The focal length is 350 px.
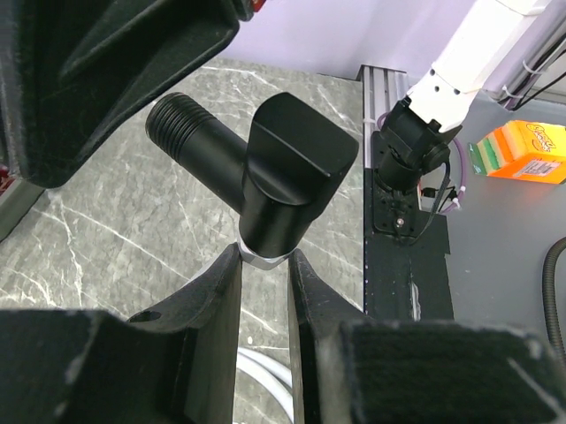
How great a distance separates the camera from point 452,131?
41.6cm

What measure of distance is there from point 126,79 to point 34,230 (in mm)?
437

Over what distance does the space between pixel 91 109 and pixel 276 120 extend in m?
0.06

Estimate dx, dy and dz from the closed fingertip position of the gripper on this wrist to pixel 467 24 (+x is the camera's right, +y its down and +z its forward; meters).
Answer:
(0.193, -0.209, 0.195)

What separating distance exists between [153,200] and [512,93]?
69.6 cm

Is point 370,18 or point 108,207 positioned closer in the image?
point 108,207

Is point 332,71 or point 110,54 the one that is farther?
point 332,71

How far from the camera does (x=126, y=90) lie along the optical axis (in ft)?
0.34

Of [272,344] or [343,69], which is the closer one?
[272,344]

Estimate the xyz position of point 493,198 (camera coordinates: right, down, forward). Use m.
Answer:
(0.342, -0.026, 0.553)

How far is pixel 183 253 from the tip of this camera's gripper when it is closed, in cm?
32.4

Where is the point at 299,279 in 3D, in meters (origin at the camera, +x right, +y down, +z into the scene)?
(0.005, 0.020, 0.105)

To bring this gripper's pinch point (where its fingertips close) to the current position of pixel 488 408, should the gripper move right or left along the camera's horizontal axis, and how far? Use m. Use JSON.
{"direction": "right", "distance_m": 0.024}

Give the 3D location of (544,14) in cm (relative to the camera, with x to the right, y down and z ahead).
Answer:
(44.4, -33.8, 58.1)

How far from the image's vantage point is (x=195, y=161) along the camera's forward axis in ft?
0.36

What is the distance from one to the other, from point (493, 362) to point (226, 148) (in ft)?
0.29

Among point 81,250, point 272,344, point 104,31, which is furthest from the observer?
point 81,250

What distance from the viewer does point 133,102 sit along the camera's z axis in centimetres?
10.8

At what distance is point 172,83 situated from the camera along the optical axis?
112 millimetres

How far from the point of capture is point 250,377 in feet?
0.18

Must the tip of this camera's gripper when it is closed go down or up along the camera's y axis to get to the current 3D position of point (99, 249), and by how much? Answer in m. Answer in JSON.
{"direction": "down", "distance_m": 0.027}

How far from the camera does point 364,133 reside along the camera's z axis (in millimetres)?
604

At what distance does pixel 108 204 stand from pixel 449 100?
1.479ft

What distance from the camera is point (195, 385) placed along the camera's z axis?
46mm

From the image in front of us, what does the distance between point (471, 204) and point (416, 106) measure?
0.22m

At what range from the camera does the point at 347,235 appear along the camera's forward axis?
490 mm

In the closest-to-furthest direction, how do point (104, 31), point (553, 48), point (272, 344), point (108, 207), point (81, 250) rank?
point (272, 344), point (104, 31), point (81, 250), point (108, 207), point (553, 48)
